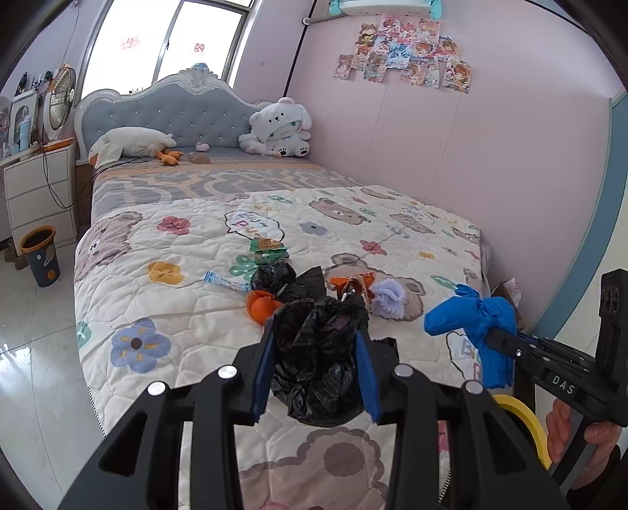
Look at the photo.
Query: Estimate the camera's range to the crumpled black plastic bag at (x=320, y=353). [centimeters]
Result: It's 10.4 centimeters away.
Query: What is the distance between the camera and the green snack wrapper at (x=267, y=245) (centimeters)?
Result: Around 46.9 centimeters.
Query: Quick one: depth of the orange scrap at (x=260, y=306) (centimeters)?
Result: The orange scrap at (x=260, y=306) sits about 31.3 centimeters away.
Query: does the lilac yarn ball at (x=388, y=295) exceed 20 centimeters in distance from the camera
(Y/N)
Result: Y
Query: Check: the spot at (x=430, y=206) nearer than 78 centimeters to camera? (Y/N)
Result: N
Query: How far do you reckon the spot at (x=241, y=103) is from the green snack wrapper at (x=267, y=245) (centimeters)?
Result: About 204.0 centimeters apart.
